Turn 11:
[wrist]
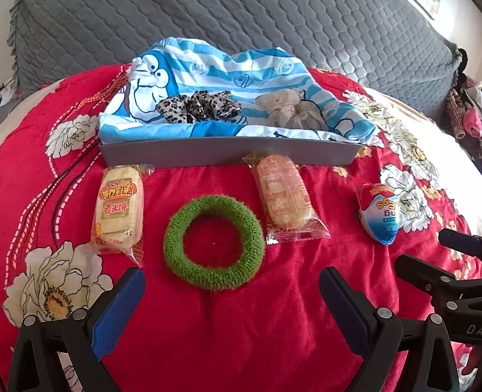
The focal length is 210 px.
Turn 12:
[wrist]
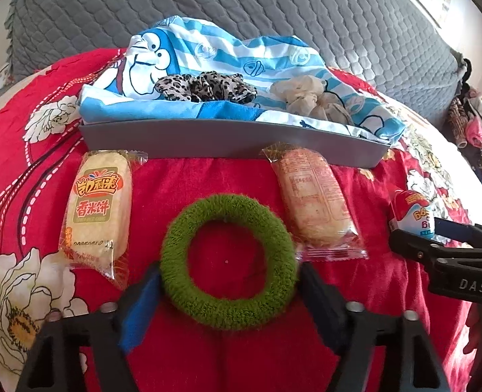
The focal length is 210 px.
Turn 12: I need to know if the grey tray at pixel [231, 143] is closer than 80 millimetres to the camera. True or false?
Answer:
False.
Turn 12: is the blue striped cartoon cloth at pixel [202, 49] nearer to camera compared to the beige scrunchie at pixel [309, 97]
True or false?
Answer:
False.
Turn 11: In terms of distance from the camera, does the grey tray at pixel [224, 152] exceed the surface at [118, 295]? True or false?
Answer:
True.
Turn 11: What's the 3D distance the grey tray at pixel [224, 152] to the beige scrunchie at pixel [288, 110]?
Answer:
The distance of the grey tray at pixel [224, 152] from the beige scrunchie at pixel [288, 110] is about 103 millimetres.
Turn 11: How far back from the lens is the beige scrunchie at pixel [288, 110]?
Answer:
The picture puts the beige scrunchie at pixel [288, 110] at a depth of 243 millimetres.
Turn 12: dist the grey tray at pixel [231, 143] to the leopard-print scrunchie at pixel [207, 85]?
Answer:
From the grey tray at pixel [231, 143] to the leopard-print scrunchie at pixel [207, 85] it is 72 millimetres.
